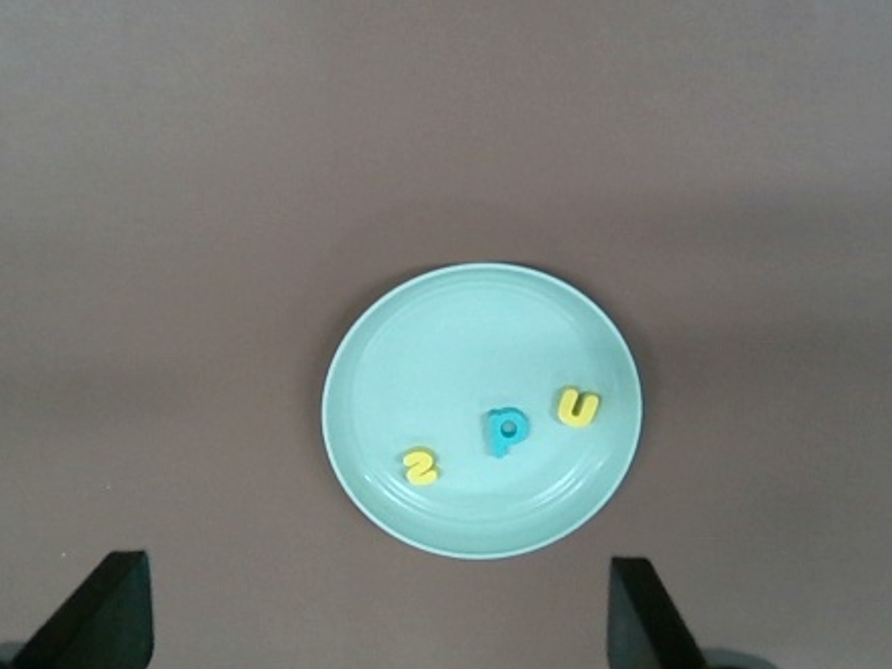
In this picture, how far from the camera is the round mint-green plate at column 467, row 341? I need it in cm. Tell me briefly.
49.5 cm or so.

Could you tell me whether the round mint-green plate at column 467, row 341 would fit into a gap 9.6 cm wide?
nope

